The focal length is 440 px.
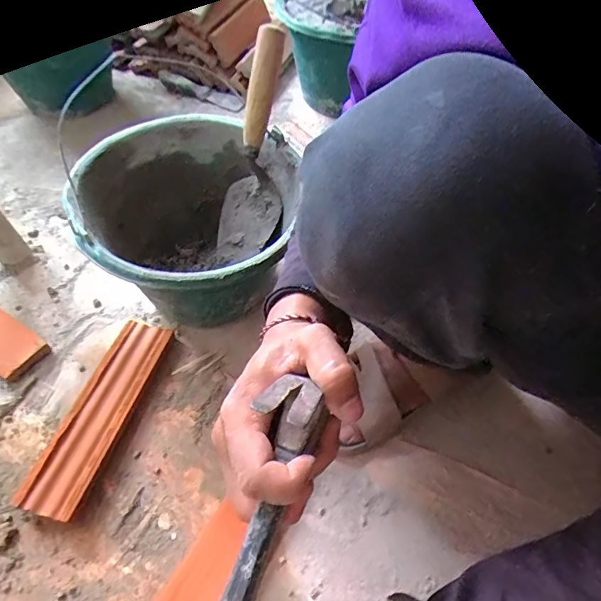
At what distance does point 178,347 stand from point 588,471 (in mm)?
496

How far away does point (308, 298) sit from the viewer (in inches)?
12.13

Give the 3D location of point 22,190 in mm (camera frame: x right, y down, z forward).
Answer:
(-425, -168, 668)

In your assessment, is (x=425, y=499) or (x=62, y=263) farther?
(x=62, y=263)

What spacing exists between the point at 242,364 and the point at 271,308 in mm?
238

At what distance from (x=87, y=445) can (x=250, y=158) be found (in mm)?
366

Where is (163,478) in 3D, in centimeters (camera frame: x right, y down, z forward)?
(-14.7, 19.0, 46.7)

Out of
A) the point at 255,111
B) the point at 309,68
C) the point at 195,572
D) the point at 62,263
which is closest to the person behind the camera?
the point at 195,572

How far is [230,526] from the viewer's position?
438 millimetres

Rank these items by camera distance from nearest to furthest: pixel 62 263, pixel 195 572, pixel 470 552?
pixel 195 572 < pixel 470 552 < pixel 62 263

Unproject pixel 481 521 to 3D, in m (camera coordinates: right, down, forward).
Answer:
(0.193, 0.237, 0.467)

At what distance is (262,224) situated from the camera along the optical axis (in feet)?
1.855

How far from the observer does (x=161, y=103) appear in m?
0.841

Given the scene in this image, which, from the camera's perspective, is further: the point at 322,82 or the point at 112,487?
the point at 322,82

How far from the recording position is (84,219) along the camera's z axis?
1.372 ft

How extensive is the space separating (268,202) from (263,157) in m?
0.056

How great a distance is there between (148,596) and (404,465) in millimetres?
284

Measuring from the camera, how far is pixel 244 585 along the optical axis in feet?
0.708

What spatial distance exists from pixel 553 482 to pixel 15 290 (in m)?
0.709

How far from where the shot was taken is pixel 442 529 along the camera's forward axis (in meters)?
0.461

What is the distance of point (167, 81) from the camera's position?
35.77 inches

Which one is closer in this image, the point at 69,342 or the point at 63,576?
the point at 63,576

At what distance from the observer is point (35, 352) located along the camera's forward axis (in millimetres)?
528
